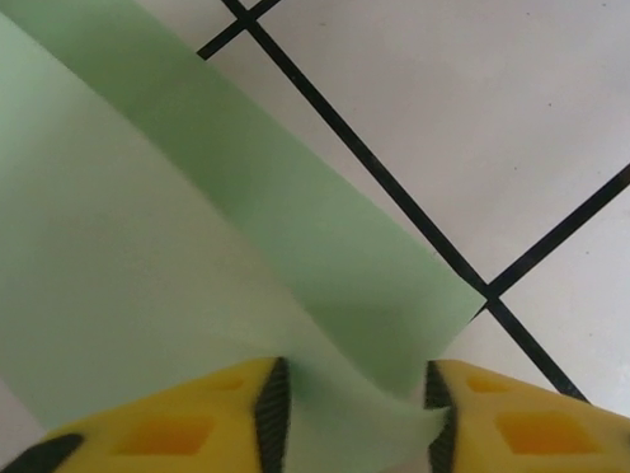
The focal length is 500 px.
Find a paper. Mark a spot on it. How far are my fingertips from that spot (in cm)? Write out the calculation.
Where the fingertips would meet: pixel (357, 381), depth ~ 9.4 cm
Paper: pixel (102, 284), depth ~ 13.1 cm
Forward = object depth - fingertip depth = 13.1 - 9.4 = 3.7 cm
Right of the fingertips ~ -6.6 cm
Down from the fingertips ~ -1.2 cm
Total distance = sqrt(forward**2 + right**2 + down**2) = sqrt(3.7**2 + (-6.6)**2 + (-1.2)**2) = 7.7 cm
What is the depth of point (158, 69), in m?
0.14
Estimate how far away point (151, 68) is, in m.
0.14
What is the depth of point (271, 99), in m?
0.14
